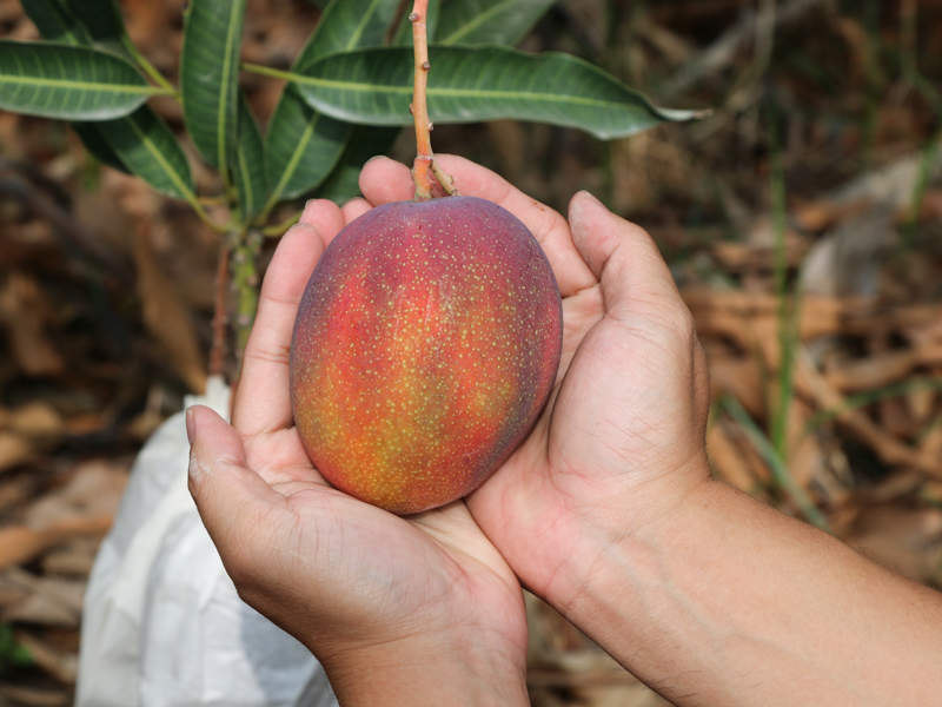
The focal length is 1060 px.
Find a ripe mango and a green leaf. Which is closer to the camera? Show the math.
Ripe mango: at (424, 350), depth ≈ 32.8 cm
Green leaf: at (482, 90), depth ≈ 38.3 cm
Depths: 32.8 < 38.3
Answer: ripe mango
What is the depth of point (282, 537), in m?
0.329
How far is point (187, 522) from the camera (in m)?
0.433
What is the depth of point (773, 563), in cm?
36.7
